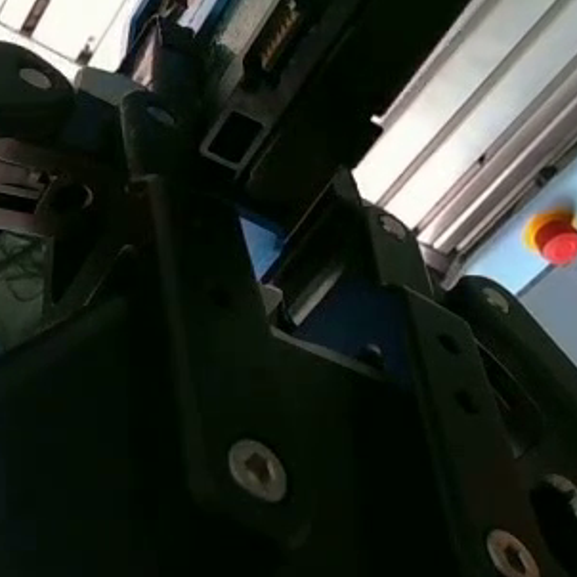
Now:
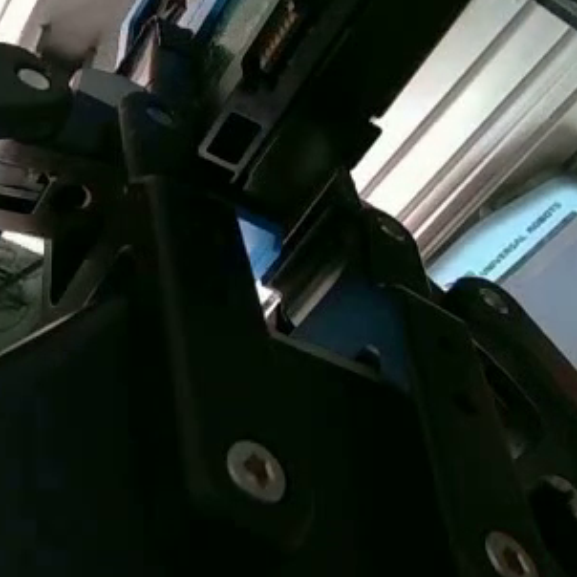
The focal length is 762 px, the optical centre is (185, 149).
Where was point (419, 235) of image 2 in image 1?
[561, 120]
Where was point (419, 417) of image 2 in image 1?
on the gripper
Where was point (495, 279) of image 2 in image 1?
out of view
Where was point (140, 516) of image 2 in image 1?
on the gripper
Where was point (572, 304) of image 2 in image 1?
out of view
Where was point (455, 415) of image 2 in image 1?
on the gripper
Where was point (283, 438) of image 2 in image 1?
on the gripper
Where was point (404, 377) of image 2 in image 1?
on the gripper
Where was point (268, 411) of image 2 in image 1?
on the gripper
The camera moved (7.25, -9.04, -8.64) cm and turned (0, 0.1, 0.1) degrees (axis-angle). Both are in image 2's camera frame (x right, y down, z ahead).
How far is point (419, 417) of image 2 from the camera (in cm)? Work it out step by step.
Match in image 1: it moves with the camera, so can't triangulate
Depth ~ 8.3 cm
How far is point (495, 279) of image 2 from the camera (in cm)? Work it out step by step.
Match in image 1: out of view, so can't triangulate
Depth ~ 58.7 cm
